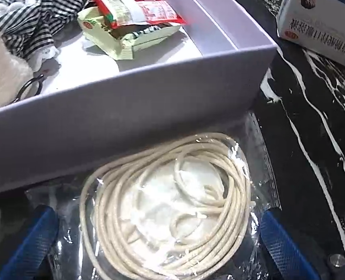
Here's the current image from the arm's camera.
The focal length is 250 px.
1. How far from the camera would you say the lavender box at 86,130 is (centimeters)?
10cm
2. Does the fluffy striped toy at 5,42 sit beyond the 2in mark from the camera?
yes
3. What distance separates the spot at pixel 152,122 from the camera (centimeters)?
11cm
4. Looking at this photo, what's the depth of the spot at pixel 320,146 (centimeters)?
14cm
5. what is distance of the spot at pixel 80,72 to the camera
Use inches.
6in
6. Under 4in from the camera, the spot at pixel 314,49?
no
